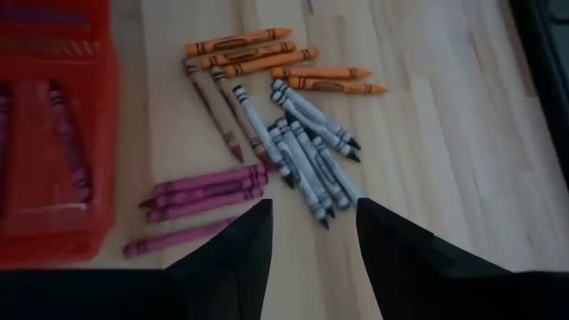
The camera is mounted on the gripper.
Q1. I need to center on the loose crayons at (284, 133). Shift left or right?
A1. Left

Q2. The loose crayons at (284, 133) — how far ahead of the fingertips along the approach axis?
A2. ~126 mm

